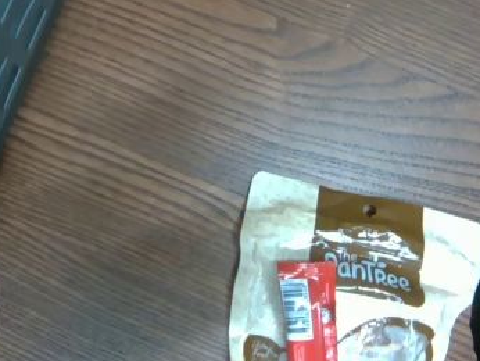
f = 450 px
[request] Where's the snack bag located at <401, 249> relative to the claw, left or right?
[reply] Right.
[request] Tell me the along-axis distance from the gripper's tips to the snack bag located at <401, 249>. Measure in centimetres.
[reply] 14.8 cm.
